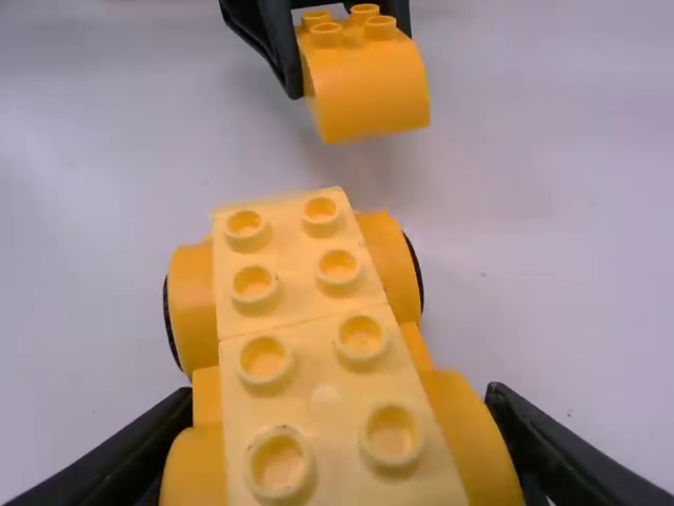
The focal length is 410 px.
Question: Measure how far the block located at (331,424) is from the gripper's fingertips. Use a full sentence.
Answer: The block located at (331,424) lies roughly 0.036 metres from the fingertips.

